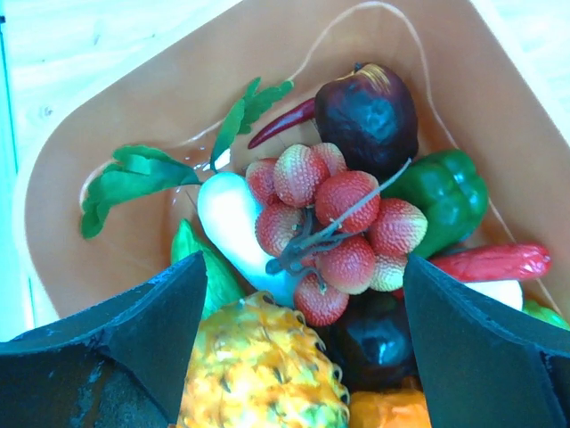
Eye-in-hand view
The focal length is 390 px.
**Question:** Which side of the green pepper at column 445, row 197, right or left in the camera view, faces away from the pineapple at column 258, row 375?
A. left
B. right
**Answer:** B.

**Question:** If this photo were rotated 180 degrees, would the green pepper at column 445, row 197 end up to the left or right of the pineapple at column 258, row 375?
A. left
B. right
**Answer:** A.

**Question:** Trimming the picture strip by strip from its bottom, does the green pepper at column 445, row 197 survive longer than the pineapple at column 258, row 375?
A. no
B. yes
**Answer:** B.

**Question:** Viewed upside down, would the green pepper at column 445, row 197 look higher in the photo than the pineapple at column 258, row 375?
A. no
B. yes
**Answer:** A.

